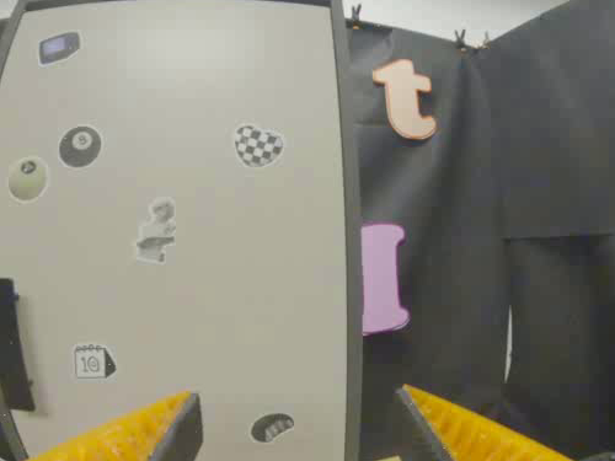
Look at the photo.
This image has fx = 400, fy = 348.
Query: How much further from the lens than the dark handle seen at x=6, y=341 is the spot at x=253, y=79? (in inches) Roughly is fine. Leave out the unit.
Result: 4
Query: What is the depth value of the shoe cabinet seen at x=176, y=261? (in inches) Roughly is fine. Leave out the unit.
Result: 13
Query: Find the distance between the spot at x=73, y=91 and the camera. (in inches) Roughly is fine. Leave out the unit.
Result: 12
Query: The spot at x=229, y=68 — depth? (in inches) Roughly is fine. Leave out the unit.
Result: 14
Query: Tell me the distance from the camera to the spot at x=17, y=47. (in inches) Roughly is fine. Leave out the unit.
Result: 11
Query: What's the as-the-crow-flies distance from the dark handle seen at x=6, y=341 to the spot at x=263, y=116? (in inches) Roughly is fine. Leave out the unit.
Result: 13
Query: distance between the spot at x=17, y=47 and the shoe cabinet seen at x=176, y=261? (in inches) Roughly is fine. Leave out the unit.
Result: 12
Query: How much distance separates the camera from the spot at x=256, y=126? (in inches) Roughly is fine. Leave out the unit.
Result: 14
